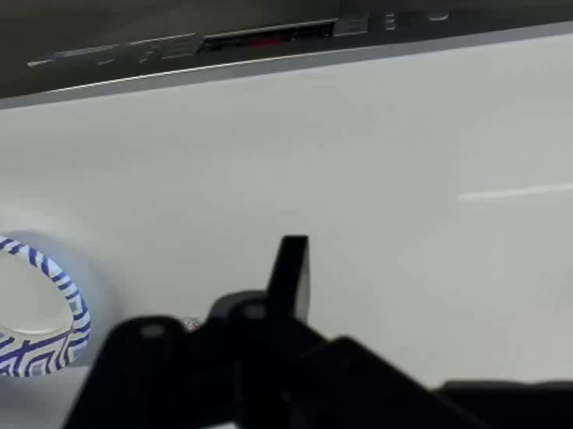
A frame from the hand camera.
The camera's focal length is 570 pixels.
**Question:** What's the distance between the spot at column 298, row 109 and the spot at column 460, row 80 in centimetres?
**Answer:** 12.1 centimeters.

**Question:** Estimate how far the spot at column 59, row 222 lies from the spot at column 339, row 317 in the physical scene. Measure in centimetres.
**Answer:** 25.7 centimeters.

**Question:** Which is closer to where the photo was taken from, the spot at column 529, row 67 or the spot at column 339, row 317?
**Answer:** The spot at column 529, row 67.

